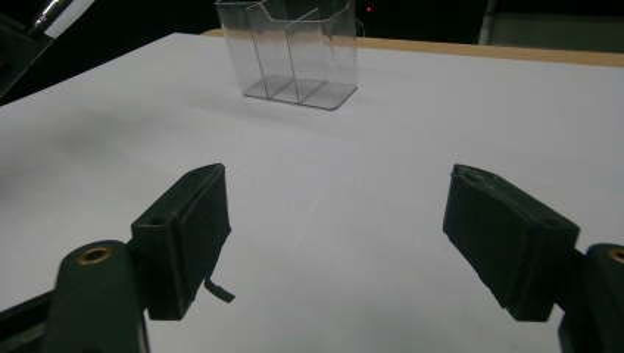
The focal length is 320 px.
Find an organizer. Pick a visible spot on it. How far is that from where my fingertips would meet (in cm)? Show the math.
Where the fingertips would meet: at (336, 194), depth ≈ 11.2 cm
Organizer: at (292, 38), depth ≈ 29.0 cm
Forward = object depth − fingertip depth = 29.0 − 11.2 = 17.8 cm
Right of the fingertips ≈ -2.6 cm
Down from the fingertips ≈ -13.1 cm
Total distance = √(forward² + right² + down²) = √(17.8² + (-2.6)² + (-13.1)²) = 22.3 cm
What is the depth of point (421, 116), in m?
0.294
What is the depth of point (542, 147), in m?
0.240
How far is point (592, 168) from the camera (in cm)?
21.7
